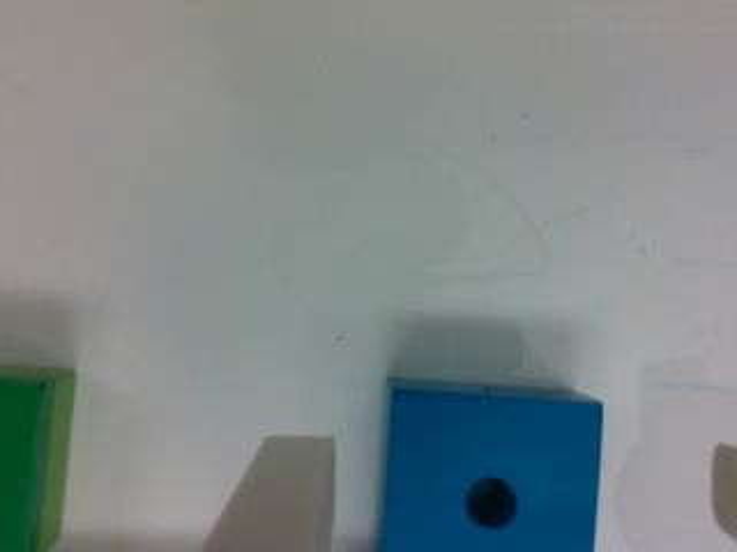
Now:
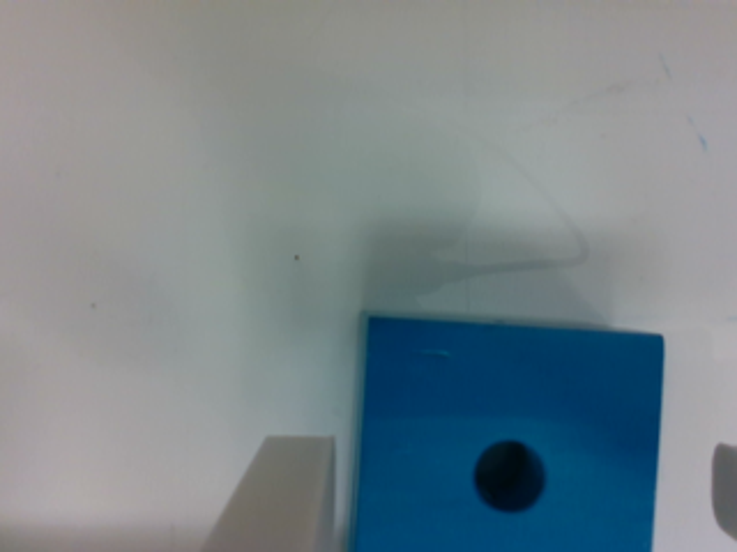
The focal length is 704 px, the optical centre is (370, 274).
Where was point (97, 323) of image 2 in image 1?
[196, 385]
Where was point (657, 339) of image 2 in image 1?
[598, 405]
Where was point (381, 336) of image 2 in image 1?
[401, 401]
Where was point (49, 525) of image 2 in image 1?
[159, 533]
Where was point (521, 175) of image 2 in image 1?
[505, 277]
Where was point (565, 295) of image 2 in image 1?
[538, 367]
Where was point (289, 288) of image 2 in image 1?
[333, 360]
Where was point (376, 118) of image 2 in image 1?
[398, 236]
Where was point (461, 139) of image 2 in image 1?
[461, 250]
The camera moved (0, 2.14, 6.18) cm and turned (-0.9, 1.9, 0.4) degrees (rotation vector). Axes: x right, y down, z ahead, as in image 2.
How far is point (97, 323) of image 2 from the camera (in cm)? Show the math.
Match in image 1: (196, 385)
Lens distortion: small
Without the rotation = (196, 385) rotated by (0.9, -1.9, -0.4) degrees = (172, 376)
Disparity in x = 172 - 97 = 75 px
Pixels from centre = 172 - 370 = -198 px
Depth = (focal length × move right - pixels from centre × move ahead) / disparity = (704 × 0 - (-198) × 6.18) / 75 = (0 - (-1223.64)) / 75 = 1223.64 / 75 = 16.3 cm
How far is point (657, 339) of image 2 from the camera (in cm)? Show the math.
Match in image 1: (598, 405)
Lens distortion: small
Without the rotation = (598, 405) rotated by (0.9, -1.9, -0.4) degrees = (573, 391)
Disparity in x = 573 - 657 = -84 px
Pixels from centre = 573 - 370 = 203 px
Depth = (focal length × move right - pixels from centre × move ahead) / disparity = (704 × 0 - 203 × 6.18) / (-84) = (0 - 1254.54) / (-84) = -1254.54 / (-84) = 14.9 cm
